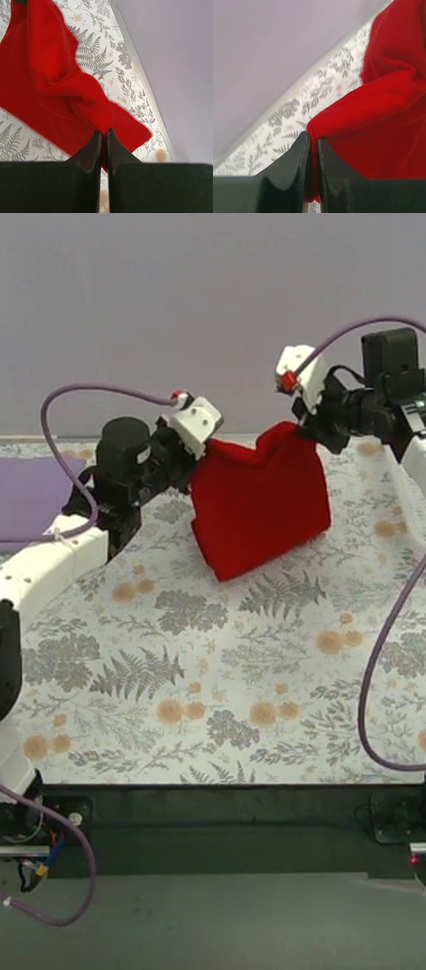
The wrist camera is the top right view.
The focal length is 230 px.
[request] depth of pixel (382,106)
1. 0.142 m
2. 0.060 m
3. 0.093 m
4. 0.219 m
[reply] 1
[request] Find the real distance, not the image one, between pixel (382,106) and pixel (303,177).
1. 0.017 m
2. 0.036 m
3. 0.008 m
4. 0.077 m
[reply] 4
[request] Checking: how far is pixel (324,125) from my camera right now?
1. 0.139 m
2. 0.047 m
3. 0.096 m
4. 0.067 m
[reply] 1
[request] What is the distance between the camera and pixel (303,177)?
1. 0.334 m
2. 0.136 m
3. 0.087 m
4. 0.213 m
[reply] 3
